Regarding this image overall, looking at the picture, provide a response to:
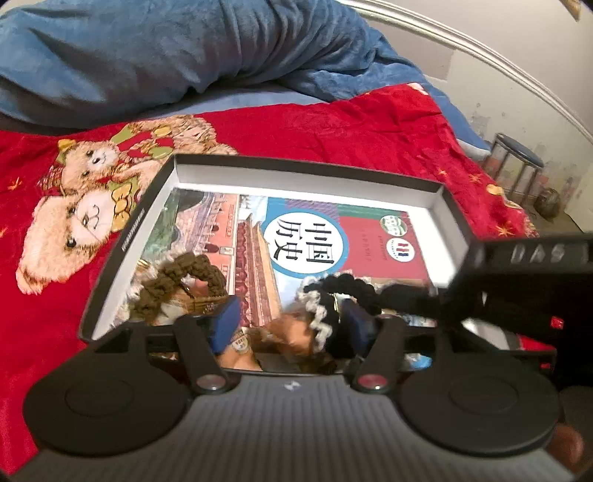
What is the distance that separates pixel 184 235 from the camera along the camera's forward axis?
239 millimetres

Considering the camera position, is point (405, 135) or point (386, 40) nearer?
point (405, 135)

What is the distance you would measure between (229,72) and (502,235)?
1.960 ft

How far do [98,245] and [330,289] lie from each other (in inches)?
8.94

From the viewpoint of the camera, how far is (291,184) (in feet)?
0.967

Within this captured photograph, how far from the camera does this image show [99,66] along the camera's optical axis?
318mm

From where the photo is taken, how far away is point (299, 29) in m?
0.475

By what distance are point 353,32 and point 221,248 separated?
2.089 feet

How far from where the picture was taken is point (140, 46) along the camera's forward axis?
332 mm

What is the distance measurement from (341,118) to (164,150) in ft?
1.078

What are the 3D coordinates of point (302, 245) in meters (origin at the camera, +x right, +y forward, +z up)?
(0.008, 0.249, -0.008)

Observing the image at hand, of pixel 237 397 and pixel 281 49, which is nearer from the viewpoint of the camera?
pixel 237 397

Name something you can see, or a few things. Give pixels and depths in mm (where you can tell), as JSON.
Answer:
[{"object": "brown braided scrunchie", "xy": [178, 281], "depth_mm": 162}, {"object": "shallow black-walled white box", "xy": [304, 174], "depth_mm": 292}, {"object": "colourful history textbook", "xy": [297, 237], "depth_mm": 254}, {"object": "red bear-print blanket", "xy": [56, 296]}, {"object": "pale lace frill", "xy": [319, 313]}]

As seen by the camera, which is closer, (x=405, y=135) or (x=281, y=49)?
(x=405, y=135)

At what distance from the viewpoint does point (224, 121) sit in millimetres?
425

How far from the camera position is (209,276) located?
0.590 ft

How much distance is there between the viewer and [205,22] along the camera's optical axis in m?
0.367

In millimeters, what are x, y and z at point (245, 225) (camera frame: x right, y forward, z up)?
(-44, 257, 10)
